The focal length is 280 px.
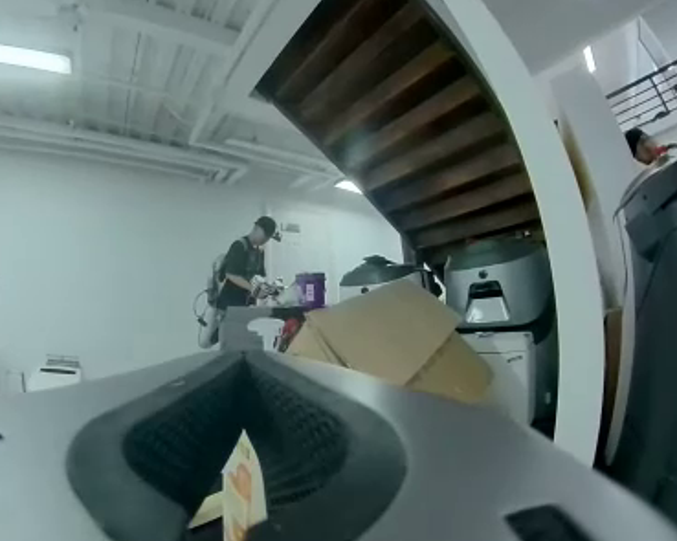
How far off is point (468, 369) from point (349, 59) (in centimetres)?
185.2

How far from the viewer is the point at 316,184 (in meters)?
3.63

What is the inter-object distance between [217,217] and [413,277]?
87.43 inches

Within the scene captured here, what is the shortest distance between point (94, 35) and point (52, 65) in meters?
0.42

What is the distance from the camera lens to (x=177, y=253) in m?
2.58

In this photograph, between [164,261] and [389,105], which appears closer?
[389,105]

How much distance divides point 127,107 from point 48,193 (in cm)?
122.9

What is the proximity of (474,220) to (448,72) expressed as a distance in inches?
53.32

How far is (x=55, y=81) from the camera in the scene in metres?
1.16

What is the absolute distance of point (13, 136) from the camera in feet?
3.82

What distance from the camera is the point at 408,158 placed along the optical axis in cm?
217.5

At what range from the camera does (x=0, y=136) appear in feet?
3.86

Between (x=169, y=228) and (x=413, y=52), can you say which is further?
(x=169, y=228)

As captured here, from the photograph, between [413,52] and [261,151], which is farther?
[261,151]

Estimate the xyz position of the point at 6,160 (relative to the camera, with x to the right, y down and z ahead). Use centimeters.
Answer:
(-320.3, -95.0, 130.6)

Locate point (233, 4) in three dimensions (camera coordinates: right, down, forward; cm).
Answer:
(-54.0, -165.7, 115.7)

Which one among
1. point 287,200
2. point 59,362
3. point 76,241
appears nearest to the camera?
point 59,362

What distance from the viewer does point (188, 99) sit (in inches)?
67.28

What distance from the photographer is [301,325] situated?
1.20 metres

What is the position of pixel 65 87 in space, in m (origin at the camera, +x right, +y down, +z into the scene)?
(-2.260, -1.527, 1.255)

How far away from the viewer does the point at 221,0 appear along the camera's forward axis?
1.10 meters

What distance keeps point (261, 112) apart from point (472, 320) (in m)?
2.08

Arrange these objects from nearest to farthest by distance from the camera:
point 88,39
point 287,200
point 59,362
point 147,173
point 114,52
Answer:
point 88,39 → point 114,52 → point 59,362 → point 147,173 → point 287,200
